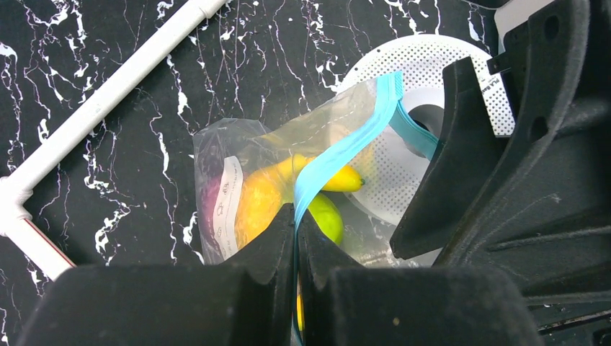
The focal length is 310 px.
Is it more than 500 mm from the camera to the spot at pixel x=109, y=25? No
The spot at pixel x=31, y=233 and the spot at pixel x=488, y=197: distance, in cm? Roughly 44.7 cm
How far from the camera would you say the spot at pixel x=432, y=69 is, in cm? Roughly 31.1 cm
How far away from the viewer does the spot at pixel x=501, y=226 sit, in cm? Roughly 11.4 cm
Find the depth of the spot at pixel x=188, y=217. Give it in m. Roughly 0.373 m
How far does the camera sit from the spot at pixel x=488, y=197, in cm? Roughly 11.4 cm
